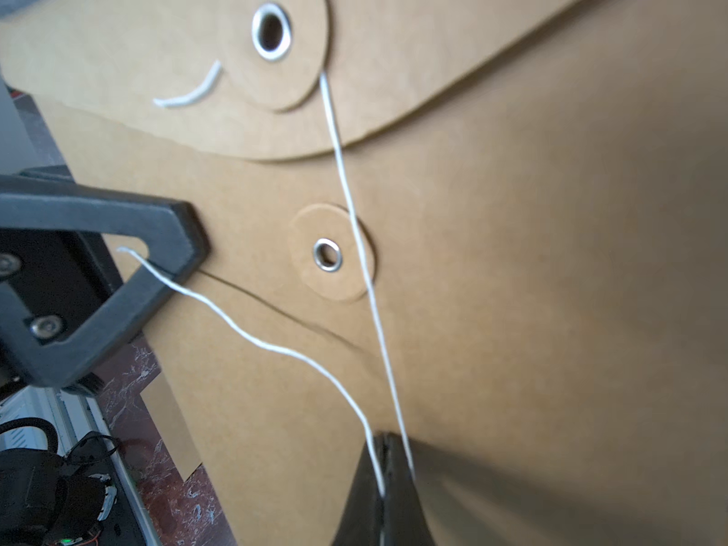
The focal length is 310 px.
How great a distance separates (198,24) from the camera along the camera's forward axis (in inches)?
2.63

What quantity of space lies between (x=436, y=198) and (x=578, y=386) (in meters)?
0.046

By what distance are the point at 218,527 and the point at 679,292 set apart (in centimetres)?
49.0

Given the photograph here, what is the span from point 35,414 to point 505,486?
74.8 centimetres

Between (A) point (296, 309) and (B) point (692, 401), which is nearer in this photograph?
(B) point (692, 401)

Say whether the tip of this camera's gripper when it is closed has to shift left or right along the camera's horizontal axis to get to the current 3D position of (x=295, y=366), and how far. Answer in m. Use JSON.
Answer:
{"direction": "left", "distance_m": 0.027}

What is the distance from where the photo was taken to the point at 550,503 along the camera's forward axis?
0.074 meters

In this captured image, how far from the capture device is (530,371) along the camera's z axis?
64mm

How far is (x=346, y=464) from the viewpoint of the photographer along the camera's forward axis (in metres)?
0.104

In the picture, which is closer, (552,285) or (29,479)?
(552,285)

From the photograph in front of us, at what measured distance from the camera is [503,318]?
63mm

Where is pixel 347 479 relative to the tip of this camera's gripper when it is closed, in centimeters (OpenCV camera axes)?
(-1.1, 1.6, 1.2)

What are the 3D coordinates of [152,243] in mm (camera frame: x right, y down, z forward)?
(-60, -8, 91)

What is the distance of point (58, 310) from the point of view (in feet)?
0.354

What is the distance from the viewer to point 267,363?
10.2cm

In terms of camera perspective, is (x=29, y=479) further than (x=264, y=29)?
Yes

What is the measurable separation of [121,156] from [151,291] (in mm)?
37

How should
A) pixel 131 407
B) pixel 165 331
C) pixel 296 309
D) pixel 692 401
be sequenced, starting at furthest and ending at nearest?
1. pixel 131 407
2. pixel 165 331
3. pixel 296 309
4. pixel 692 401

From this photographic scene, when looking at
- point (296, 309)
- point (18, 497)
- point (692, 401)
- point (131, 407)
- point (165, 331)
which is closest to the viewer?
point (692, 401)

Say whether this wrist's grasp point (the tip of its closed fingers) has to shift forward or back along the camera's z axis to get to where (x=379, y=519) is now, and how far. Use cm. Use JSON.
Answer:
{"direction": "back", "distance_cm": 2.9}

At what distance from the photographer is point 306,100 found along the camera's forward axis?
0.207ft

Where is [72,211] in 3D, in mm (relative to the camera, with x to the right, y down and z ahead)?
(-83, -16, 92)

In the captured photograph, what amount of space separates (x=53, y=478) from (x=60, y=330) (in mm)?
409

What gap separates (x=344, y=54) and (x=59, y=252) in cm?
11.7

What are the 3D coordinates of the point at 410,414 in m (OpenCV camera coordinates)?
(0.013, 0.036, 0.082)

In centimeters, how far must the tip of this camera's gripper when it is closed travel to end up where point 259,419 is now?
4.9

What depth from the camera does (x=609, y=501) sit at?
0.219ft
